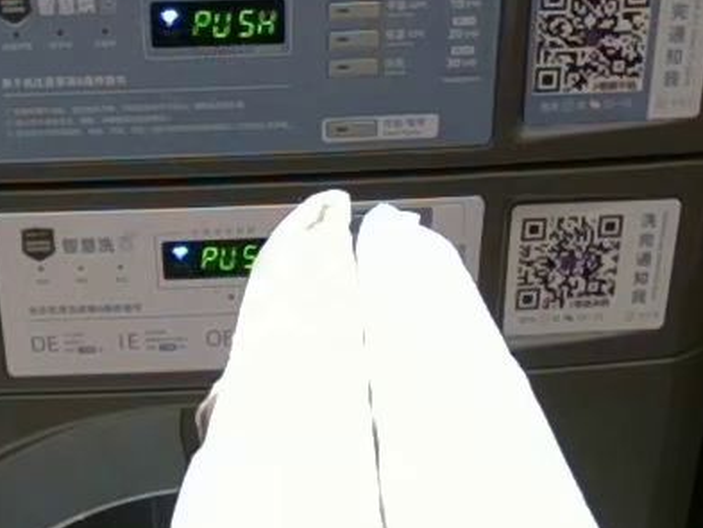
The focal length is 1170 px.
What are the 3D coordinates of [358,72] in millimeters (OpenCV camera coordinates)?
(2, -102, 640)

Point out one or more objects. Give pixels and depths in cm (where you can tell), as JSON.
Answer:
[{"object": "washer control panel", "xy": [247, 281]}, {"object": "dryer control panel", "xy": [226, 59], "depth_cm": 62.5}]

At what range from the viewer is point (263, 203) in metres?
0.660

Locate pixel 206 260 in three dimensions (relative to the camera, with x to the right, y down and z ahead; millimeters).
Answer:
(-85, -2, 673)

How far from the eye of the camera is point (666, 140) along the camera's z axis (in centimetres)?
69.4

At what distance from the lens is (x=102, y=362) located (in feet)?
2.274

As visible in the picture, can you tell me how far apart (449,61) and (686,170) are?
0.533 feet

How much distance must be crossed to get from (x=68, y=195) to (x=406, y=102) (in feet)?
0.634

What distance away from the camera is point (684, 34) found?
66.9cm

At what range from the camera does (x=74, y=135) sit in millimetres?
631

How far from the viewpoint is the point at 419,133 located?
66.2cm

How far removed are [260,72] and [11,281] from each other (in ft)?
0.614

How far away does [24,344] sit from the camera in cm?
68.2

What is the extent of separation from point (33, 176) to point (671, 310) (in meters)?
0.395

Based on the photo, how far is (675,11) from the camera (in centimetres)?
66.1
